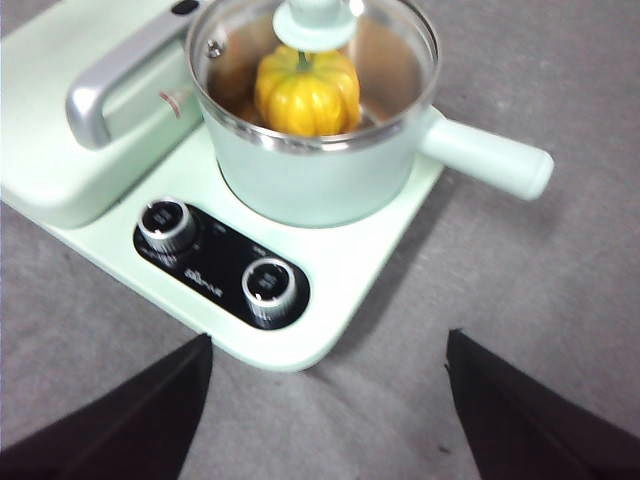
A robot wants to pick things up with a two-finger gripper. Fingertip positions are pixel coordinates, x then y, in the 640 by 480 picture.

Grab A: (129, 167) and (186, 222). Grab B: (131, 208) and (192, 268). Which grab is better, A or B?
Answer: B

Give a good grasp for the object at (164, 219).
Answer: [[160, 184], [180, 282]]

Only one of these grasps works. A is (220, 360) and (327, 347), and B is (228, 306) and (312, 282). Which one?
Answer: B

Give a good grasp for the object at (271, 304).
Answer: [[229, 301], [312, 286]]

